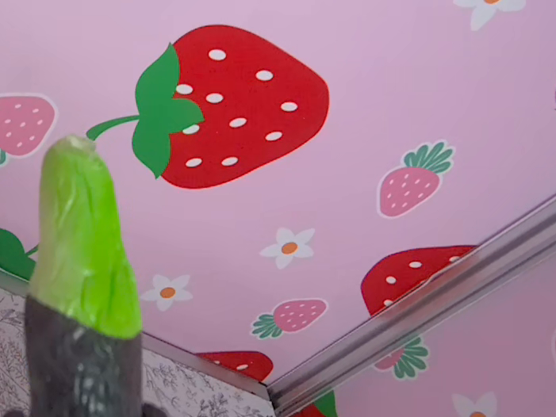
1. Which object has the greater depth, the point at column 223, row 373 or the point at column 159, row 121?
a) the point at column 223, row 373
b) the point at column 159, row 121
a
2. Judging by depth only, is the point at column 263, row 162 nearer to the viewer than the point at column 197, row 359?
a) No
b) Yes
b
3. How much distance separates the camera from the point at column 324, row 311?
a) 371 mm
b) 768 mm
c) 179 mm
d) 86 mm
b
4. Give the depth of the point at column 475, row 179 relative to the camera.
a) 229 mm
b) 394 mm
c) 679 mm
c
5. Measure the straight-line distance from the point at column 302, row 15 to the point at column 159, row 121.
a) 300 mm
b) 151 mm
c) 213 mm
b
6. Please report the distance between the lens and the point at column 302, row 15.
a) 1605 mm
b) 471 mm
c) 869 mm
b
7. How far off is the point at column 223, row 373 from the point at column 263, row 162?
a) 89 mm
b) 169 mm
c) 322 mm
c
